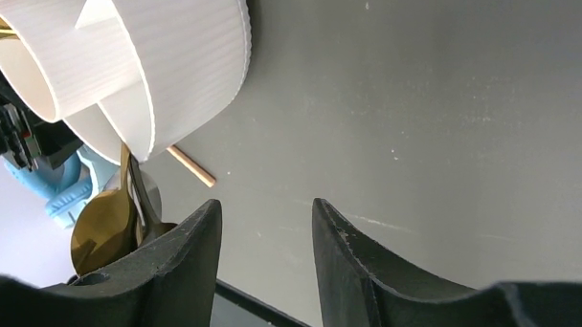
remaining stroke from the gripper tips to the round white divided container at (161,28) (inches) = 2.8
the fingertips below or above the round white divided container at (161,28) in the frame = below
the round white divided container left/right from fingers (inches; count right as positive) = -1.9
